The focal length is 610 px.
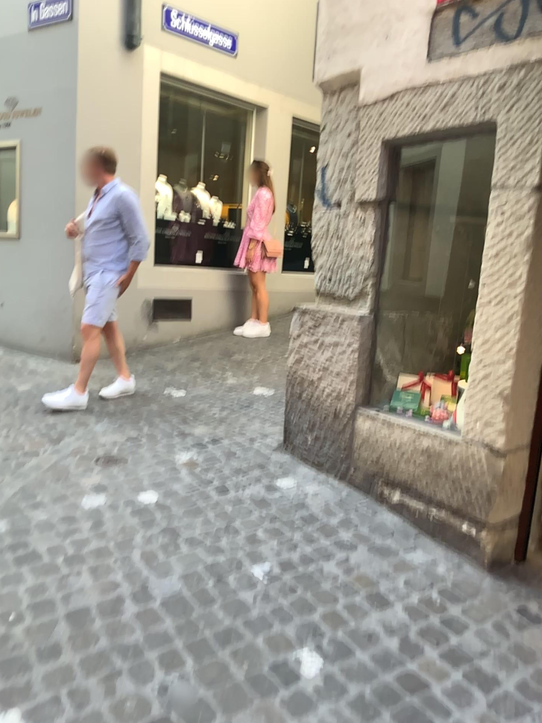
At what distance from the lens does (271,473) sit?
10.4 feet

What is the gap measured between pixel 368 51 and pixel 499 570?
92.7 inches

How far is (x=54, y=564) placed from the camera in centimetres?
225

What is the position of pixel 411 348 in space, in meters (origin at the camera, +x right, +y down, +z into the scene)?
(0.72, -0.07, 3.10)

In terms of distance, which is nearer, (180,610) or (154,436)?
(180,610)

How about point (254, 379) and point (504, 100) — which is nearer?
point (504, 100)

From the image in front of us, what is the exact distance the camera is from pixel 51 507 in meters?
2.69

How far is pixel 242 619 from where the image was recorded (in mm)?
2035

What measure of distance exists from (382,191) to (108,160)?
2072 mm

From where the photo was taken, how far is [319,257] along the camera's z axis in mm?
3199

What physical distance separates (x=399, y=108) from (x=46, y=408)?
9.39ft

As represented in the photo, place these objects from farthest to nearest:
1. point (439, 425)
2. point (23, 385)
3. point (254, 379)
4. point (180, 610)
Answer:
point (254, 379) → point (23, 385) → point (439, 425) → point (180, 610)

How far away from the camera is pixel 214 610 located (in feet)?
6.77

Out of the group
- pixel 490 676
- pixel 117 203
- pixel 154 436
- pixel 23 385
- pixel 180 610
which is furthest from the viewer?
pixel 23 385

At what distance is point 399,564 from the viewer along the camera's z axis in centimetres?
244

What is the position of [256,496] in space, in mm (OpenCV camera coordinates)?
(-66, 646, 2897)

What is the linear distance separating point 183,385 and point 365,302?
7.01 ft

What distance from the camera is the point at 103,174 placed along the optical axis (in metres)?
4.03

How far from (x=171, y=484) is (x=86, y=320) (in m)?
1.62

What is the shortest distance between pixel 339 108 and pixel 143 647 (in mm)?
2532

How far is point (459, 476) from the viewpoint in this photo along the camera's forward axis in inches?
98.2

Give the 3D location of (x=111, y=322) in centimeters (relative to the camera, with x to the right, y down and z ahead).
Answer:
(-111, -27, 423)

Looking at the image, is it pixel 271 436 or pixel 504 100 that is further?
pixel 271 436
